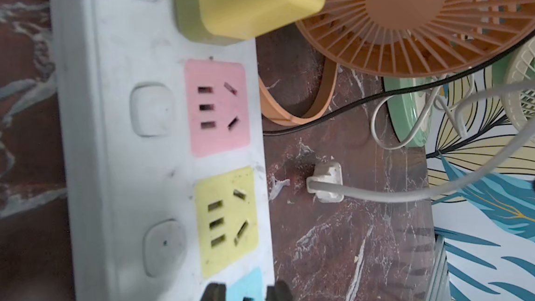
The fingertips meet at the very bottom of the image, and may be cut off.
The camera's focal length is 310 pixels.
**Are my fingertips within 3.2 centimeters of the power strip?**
nope

